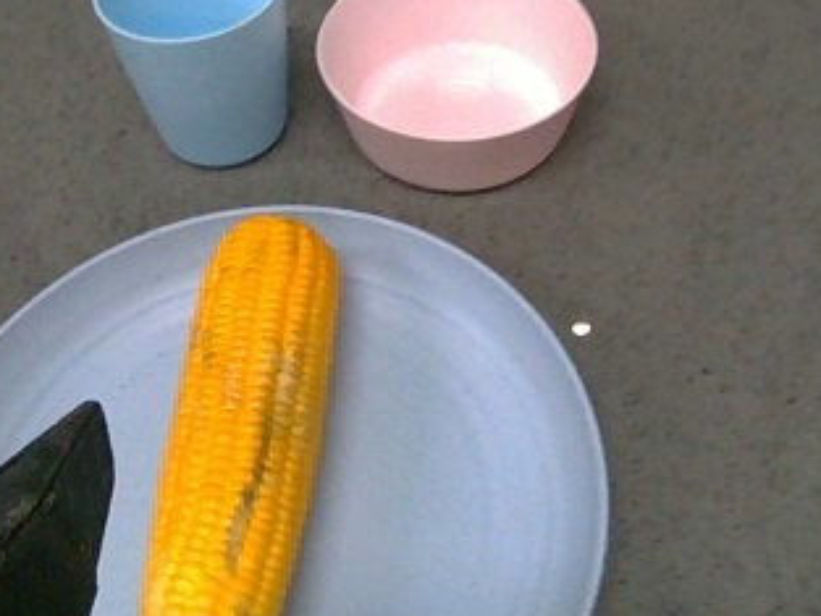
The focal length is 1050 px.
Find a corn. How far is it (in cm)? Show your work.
Pixel: (247, 433)
Edges: (168, 438), (315, 468)
Apparent size = √((315 − 168)² + (468 − 438)²) = 150 px
True size ≈ 4.6 cm
Distance from the camera = focal length × true size / apparent size = 1050 × 4.6 / 150 = 32.2 cm
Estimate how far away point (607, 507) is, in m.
0.32
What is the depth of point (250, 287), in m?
0.35
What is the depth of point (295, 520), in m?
0.31
